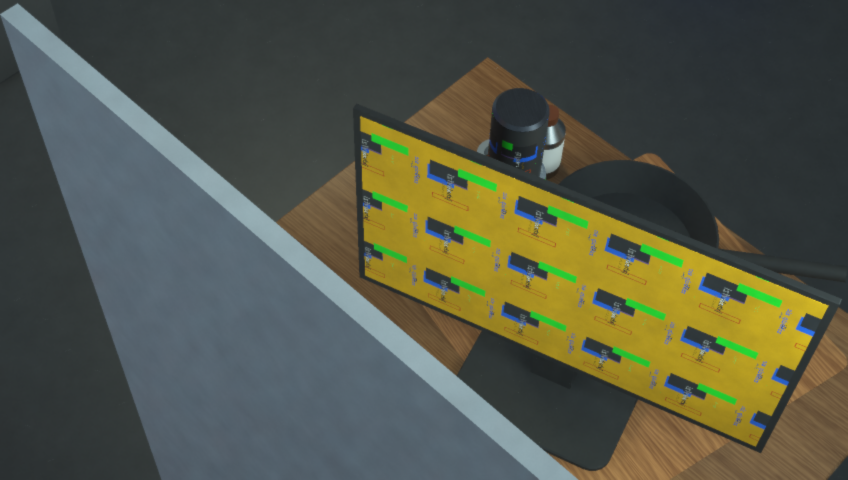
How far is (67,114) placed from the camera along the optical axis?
1.26 meters

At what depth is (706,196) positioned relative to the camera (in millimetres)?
2635

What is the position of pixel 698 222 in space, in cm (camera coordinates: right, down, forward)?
(37.9, -2.4, 180.6)

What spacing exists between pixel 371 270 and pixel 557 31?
54.15 inches

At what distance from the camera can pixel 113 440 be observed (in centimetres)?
230.4

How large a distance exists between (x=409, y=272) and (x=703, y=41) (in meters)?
1.49

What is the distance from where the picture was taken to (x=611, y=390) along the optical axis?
5.479 ft

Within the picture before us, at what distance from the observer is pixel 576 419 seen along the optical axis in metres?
1.65

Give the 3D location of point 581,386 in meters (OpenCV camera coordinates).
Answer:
(0.201, 0.187, 1.673)

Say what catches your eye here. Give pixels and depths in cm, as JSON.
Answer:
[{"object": "can", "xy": [519, 129], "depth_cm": 148.5}]

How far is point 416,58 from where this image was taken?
283.2cm

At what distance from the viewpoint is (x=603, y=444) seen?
1.63m

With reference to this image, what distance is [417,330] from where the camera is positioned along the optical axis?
1.73 m

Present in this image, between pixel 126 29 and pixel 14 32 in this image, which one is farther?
pixel 126 29

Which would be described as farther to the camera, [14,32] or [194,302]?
[194,302]

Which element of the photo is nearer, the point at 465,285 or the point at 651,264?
the point at 651,264

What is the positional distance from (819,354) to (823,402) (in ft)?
0.23

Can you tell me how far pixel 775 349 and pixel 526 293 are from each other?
0.968 ft
